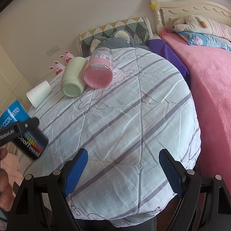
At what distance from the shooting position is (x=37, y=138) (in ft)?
0.525

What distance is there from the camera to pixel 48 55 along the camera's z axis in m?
1.184

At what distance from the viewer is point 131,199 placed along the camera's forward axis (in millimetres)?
107

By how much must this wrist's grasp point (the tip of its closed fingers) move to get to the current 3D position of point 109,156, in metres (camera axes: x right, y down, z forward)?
(-0.018, 0.015, 0.022)

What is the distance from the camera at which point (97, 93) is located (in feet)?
0.823

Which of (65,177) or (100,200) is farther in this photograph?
(100,200)

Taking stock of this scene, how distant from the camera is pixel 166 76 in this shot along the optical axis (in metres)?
0.211

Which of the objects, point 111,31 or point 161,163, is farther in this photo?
point 111,31

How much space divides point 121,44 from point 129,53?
0.575m

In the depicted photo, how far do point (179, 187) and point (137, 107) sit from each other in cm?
14.4

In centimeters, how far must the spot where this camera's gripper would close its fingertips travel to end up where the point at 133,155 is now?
2.2

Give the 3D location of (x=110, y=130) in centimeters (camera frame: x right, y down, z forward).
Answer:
(-0.8, 2.4, 17.5)

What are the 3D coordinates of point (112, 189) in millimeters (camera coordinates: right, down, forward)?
(-6, 96, 120)

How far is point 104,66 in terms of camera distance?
0.711ft

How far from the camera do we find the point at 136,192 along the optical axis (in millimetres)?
111

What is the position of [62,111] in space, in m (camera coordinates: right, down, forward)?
(-0.136, -0.013, 0.260)

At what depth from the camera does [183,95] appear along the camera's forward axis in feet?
0.573

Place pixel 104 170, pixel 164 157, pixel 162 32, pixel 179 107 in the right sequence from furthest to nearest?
1. pixel 162 32
2. pixel 179 107
3. pixel 104 170
4. pixel 164 157

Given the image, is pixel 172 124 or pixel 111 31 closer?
pixel 172 124

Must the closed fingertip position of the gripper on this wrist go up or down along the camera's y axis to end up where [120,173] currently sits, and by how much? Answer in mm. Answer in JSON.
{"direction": "down", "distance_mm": 33}

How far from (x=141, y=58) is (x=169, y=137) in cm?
24.6

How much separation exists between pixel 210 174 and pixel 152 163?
1.279ft

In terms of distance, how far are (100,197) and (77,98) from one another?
228 mm

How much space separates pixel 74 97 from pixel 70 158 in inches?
6.35

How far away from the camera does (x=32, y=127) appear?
0.511ft

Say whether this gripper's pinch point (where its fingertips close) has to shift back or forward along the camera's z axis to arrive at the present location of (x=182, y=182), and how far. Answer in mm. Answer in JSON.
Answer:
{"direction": "back", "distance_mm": 70}

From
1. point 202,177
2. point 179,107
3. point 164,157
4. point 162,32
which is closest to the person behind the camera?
point 202,177
